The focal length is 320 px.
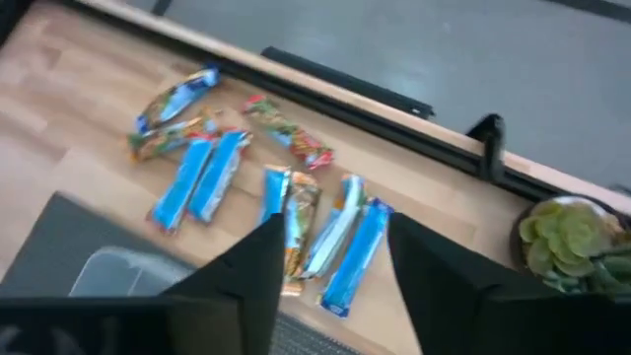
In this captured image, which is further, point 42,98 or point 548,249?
point 42,98

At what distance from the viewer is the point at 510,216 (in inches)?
14.02

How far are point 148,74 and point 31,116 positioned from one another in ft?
0.605

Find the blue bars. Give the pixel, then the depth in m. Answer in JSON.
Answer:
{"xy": [350, 250], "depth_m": 0.350}

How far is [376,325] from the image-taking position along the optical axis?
0.349 meters

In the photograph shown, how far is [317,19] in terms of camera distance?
141.3 centimetres

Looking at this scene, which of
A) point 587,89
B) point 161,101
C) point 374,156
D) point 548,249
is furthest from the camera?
point 587,89

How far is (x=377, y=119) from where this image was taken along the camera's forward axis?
1.260 ft

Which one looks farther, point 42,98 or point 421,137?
point 42,98

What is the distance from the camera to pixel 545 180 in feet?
1.123

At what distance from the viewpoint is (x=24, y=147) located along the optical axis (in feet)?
1.478

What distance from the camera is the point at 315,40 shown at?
1387 mm

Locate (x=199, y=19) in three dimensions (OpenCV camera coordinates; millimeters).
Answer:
(-532, -732, 1490)

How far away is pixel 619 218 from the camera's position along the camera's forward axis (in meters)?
0.293

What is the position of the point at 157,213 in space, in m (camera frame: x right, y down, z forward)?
(-0.189, 0.045, 0.386)

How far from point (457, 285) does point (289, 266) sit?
0.296m

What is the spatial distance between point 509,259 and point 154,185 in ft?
1.417

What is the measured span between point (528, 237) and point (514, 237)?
0.136 ft
